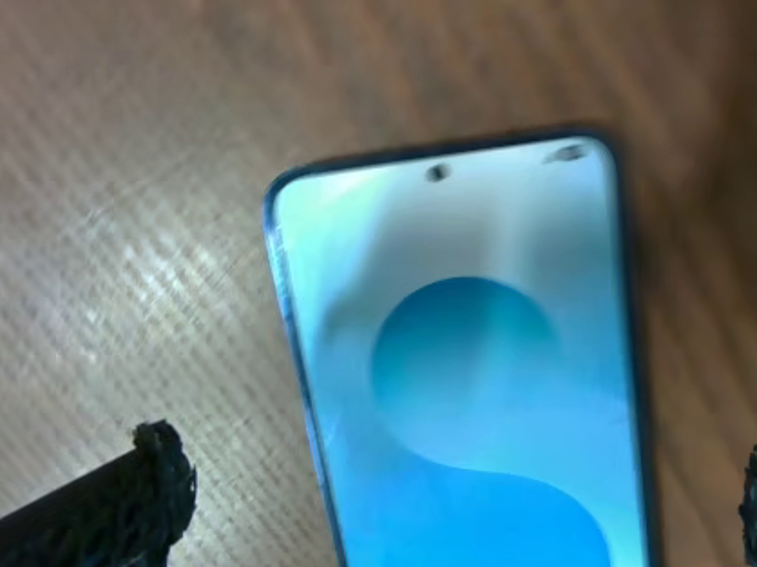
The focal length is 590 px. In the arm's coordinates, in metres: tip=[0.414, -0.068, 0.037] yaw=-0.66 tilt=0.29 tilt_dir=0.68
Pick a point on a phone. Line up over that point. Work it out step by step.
Phone: pixel (451, 265)
Where the gripper would land: (450, 394)
Gap right in the picture: about 0.000 m
Gap up in the picture: about 0.029 m
Picture right, in the arm's axes = (cos(yaw), sin(yaw)) = (cos(-0.66), sin(-0.66)) = (0.790, -0.613)
Picture up, in the arm's axes = (-sin(yaw), cos(yaw)) = (0.613, 0.790)
Move = gap right * picture right + gap up * picture up = 0.000 * (0.790, -0.613) + 0.029 * (0.613, 0.790) = (0.018, 0.023) m
Target = tip + move = (0.414, -0.068) + (0.018, 0.023) = (0.432, -0.045) m
Distance to move = sqrt(0.018^2 + 0.023^2) = 0.029 m
Already lined up (within 0.02 m)? 0.029 >= 0.02, so no
